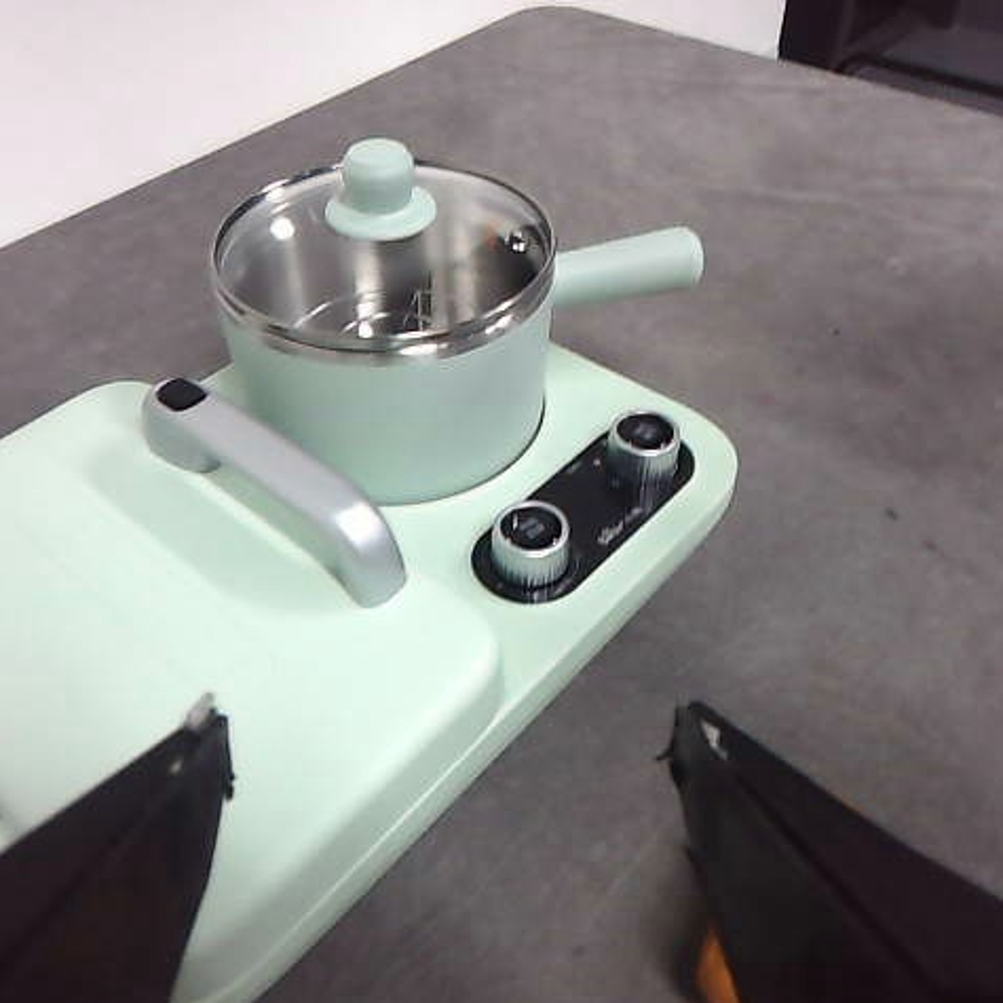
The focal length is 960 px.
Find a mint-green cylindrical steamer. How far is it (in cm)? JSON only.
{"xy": [387, 284], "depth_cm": 44.0}
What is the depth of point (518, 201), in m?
0.452
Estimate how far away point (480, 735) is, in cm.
35.5
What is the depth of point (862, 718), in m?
0.422
